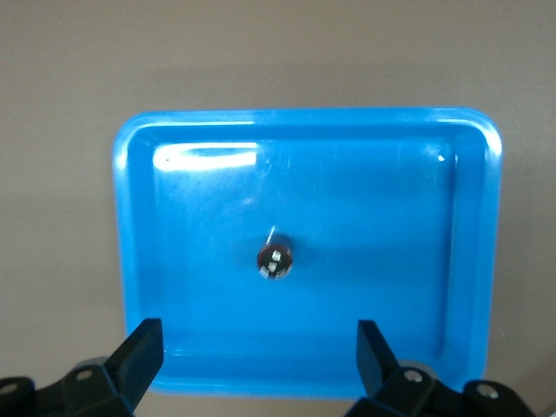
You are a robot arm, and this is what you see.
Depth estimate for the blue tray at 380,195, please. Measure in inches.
I'd estimate 12.4 in.

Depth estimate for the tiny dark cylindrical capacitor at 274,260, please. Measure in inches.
I'd estimate 11.1 in.

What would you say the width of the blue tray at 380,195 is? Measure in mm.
It measures about 331 mm.

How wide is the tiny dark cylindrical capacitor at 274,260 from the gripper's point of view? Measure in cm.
I'd estimate 2.9 cm.

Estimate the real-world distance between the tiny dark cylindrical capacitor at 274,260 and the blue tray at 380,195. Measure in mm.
Straight line: 118 mm.

